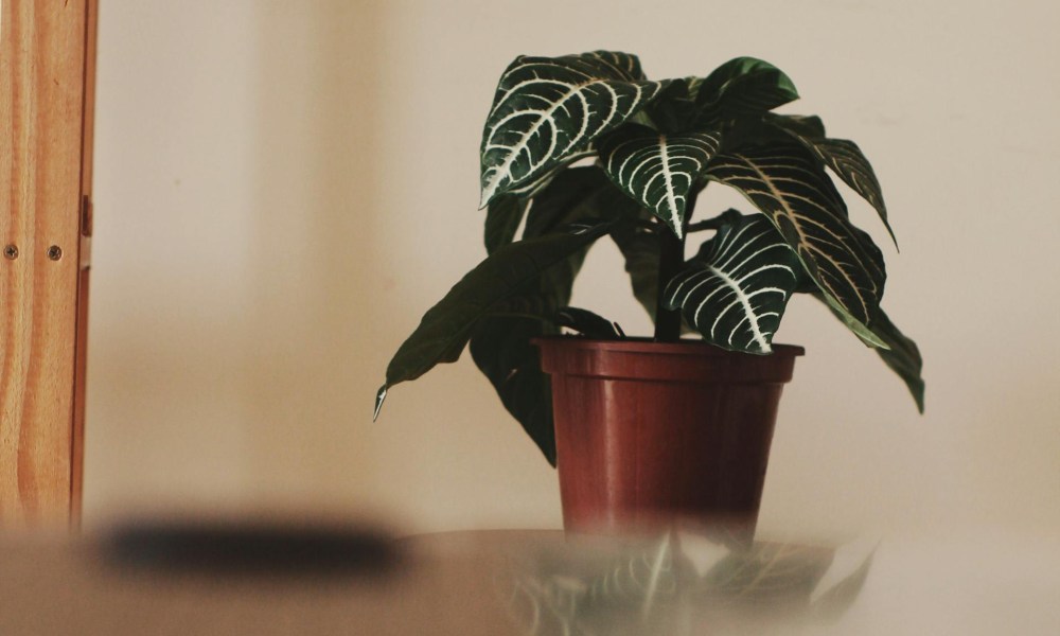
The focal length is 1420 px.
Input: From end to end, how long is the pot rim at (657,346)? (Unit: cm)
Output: 12.7 cm.
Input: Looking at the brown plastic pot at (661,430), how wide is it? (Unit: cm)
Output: 10.1 cm.
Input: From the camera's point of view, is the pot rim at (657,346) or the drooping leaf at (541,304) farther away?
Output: The drooping leaf.
